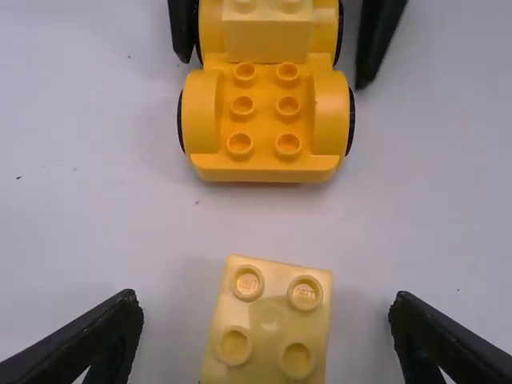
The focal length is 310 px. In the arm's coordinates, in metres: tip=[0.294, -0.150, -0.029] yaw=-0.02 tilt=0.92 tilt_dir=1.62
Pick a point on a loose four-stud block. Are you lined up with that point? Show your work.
Loose four-stud block: at (273, 316)
Where the gripper would land if lowered straight down: (264, 308)
Gap right in the picture ≈ 0.003 m
Gap up in the picture ≈ -0.004 m
Picture right, in the arm's axes = (cos(yaw), sin(yaw)) = (cos(-0.02), sin(-0.02)) = (1.000, -0.020)
Picture up, in the arm's axes = (-sin(yaw), cos(yaw)) = (0.020, 1.000)
Move = gap right × picture right + gap up × picture up = 0.003 × (1.000, -0.020) + (-0.004) × (0.020, 1.000) = (0.003, -0.004) m
New position = tip + move = (0.294, -0.150) + (0.003, -0.004) = (0.297, -0.154) m
Length of the move = √(0.003² + (-0.004)²) = 0.005 m
Lined up (within 0.02 m)? 0.005 < 0.02, so yes
